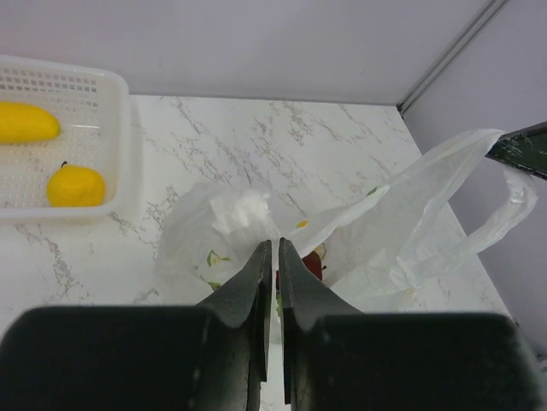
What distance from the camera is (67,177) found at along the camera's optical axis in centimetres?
46.7

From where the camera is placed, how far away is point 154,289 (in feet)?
1.663

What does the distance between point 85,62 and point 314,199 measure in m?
0.501

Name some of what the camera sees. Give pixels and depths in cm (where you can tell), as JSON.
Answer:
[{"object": "lemon", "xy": [75, 185], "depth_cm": 46.8}, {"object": "dark red fruit", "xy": [314, 265]}]

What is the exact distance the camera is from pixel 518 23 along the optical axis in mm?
724

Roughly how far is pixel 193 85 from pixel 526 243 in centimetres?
82.5

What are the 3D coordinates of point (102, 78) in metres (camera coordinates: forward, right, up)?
(0.539, -0.286, 0.209)

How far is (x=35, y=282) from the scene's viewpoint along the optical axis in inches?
18.03

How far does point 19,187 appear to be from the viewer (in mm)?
505

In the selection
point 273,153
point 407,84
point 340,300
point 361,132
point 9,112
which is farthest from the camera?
point 407,84

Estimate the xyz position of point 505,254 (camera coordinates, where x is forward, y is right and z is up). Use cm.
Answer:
(79.9, 54.8, -11.5)

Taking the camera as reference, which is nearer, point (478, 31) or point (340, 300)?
point (340, 300)

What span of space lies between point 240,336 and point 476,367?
0.041 m

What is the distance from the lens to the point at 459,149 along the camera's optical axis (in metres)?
0.243

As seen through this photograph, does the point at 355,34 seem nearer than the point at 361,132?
Yes

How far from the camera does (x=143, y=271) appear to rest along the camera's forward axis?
1.688 feet

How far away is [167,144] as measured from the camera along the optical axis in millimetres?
641
